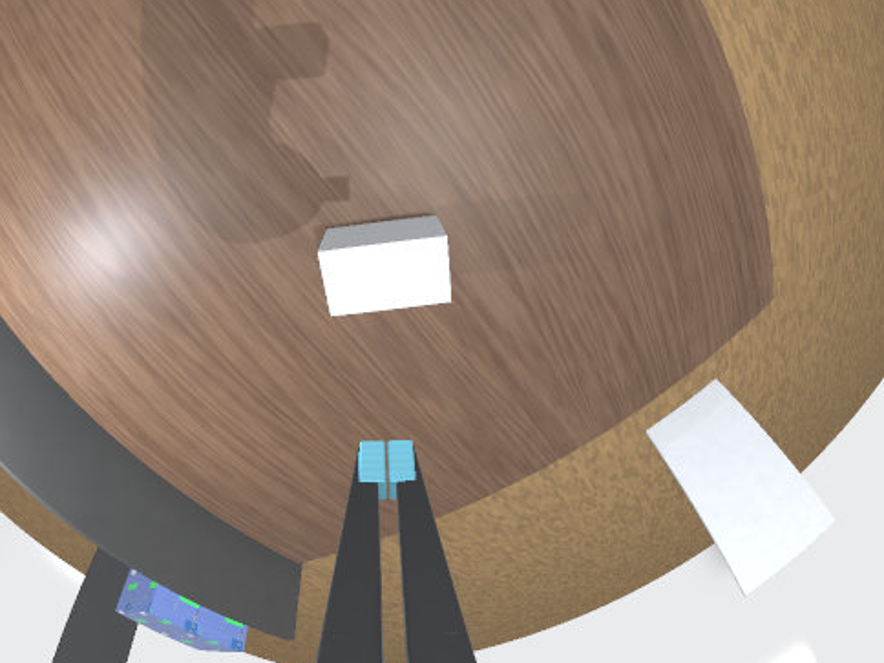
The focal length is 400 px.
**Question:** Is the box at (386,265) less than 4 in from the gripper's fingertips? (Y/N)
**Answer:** N

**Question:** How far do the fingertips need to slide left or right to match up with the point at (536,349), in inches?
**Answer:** Lining my fingers up with the point at (536,349) takes a sideways move of 7.6 in to the right.

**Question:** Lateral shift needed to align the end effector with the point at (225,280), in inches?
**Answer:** The side-to-side move that centers the gripper on the point at (225,280) is 6.8 in to the left.

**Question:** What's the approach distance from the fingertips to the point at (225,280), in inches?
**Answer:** The point at (225,280) lies ahead of the gripper tips, along the gripper axis, by 11.8 in.

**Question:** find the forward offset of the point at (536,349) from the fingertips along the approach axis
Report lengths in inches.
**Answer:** Along the tool axis, the point at (536,349) sits beyond the tool tip by 11.6 in.

